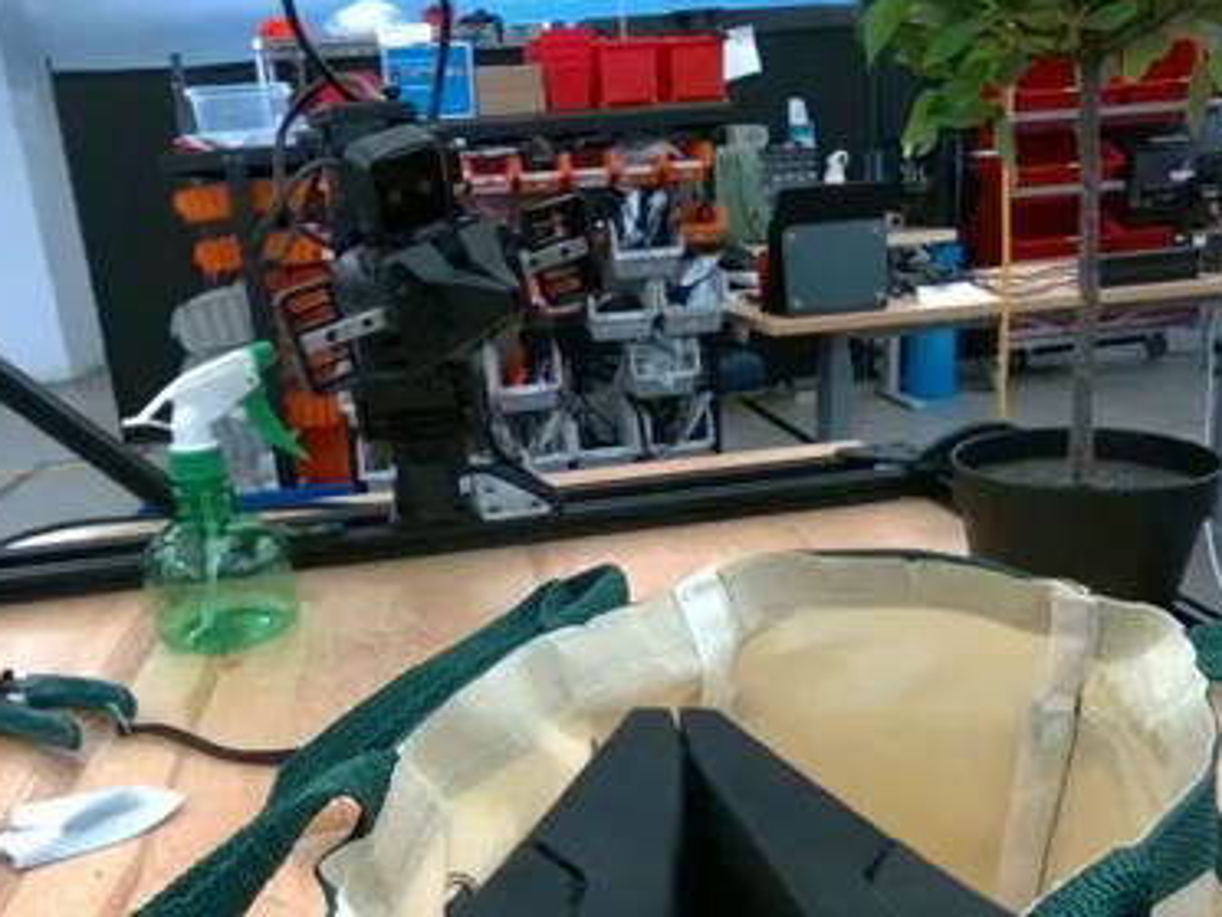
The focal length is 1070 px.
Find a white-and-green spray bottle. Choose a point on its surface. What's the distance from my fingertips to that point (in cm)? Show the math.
Where the fingertips would meet: at (670, 752), depth: about 10.9 cm
White-and-green spray bottle: at (218, 573), depth: about 60.7 cm
Forward = object depth - fingertip depth = 60.7 - 10.9 = 49.8 cm
Right of the fingertips: about -20.9 cm
Down from the fingertips: about -1.7 cm
Total distance = sqrt(forward^2 + right^2 + down^2) = sqrt(49.8^2 + (-20.9)^2 + (-1.7)^2) = 54.0 cm
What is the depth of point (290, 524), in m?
0.780
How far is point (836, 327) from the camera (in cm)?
223.5
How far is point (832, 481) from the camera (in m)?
0.781
